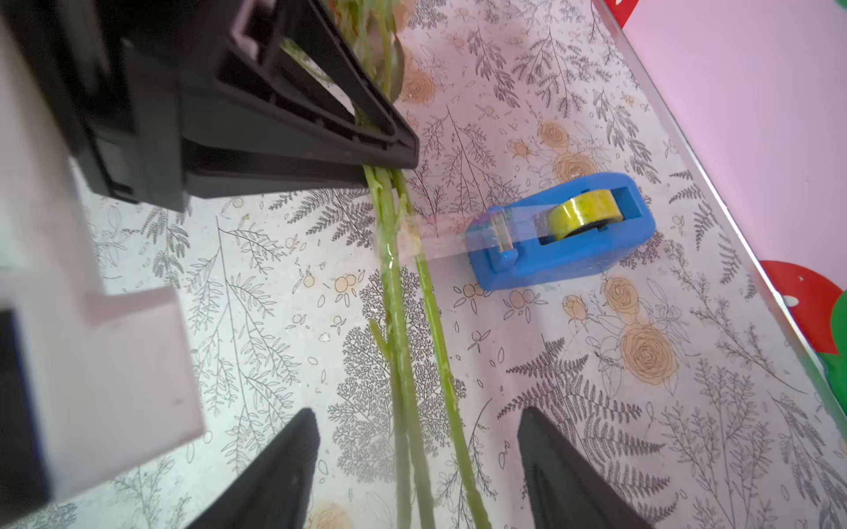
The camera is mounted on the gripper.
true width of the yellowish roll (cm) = 2.1
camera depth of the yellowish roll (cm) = 18.8
